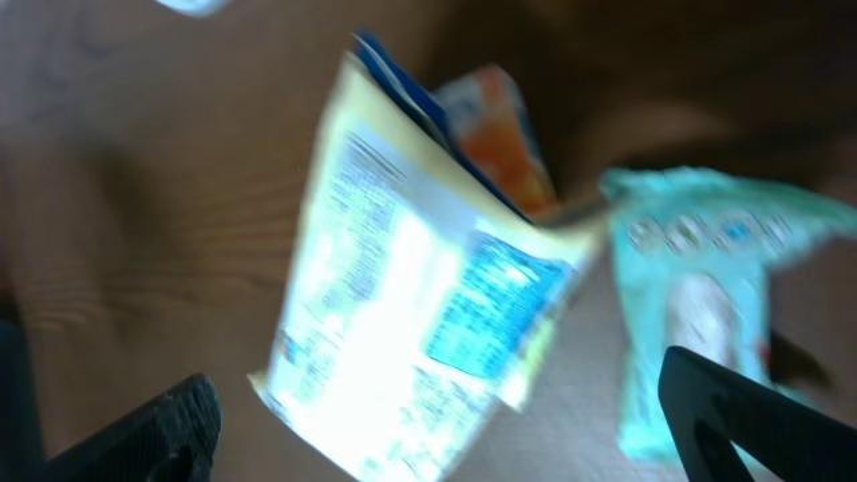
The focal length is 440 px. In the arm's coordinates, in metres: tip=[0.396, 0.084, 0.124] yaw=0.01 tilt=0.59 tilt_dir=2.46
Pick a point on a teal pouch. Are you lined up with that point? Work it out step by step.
Teal pouch: pixel (710, 226)
Where the gripper would land: (552, 295)
Gap right in the image ≈ 0.062 m
Gap up in the image ≈ 0.035 m
Image right, in the arm's axes = (cos(yaw), sin(yaw)) = (cos(0.01), sin(0.01)) = (1.000, 0.010)
Image up, in the arm's axes = (-sin(yaw), cos(yaw)) = (-0.010, 1.000)
Move = gap right × image right + gap up × image up = 0.062 × (1.000, 0.010) + 0.035 × (-0.010, 1.000) = (0.062, 0.036) m
Goal = tip + move = (0.396, 0.084) + (0.062, 0.036) = (0.458, 0.120) m
Length of the move = √(0.062² + 0.036²) = 0.072 m
Lined up (within 0.02 m)? 0.072 ≥ 0.02, so no
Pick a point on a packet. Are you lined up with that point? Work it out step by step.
Packet: pixel (388, 232)
Where the gripper would land: (552, 295)
Gap right in the image ≈ -0.048 m
Gap up in the image ≈ 0.032 m
Image right, in the arm's axes = (cos(yaw), sin(yaw)) = (cos(0.01), sin(0.01)) = (1.000, 0.010)
Image up, in the arm's axes = (-sin(yaw), cos(yaw)) = (-0.010, 1.000)
Move = gap right × image right + gap up × image up = -0.048 × (1.000, 0.010) + 0.032 × (-0.010, 1.000) = (-0.048, 0.032) m
Goal = tip + move = (0.396, 0.084) + (-0.048, 0.032) = (0.348, 0.116) m
Length of the move = √((-0.048)² + 0.032²) = 0.058 m
Lined up (within 0.02 m)? 0.058 ≥ 0.02, so no
